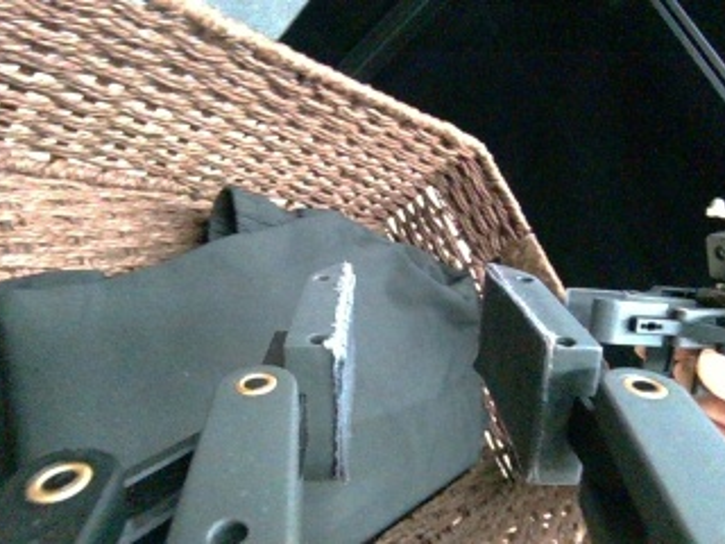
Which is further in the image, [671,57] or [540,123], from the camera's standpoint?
[540,123]

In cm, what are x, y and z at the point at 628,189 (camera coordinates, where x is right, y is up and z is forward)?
(64.6, 20.0, 116.9)

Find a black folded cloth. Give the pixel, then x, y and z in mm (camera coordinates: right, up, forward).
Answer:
[155, 350], at (-84, -32, 200)

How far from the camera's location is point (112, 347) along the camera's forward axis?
0.189 metres

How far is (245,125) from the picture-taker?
26.3 centimetres

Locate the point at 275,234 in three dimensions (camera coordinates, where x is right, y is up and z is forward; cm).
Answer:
(-4.4, 1.9, 25.1)

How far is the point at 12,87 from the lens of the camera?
7.66 inches

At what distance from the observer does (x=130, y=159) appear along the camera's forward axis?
25.7cm

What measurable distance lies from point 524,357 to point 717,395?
24.4 centimetres

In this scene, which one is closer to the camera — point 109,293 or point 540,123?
point 109,293

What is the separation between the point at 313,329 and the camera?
0.266 ft

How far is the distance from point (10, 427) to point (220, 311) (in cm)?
8.5

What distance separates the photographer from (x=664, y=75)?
43.07 inches

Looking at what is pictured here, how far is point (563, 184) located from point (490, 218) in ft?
3.269

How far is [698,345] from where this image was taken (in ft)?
0.829

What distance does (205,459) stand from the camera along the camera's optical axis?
5.7 cm

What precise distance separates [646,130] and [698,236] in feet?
0.901

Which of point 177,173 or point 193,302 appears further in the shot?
point 177,173
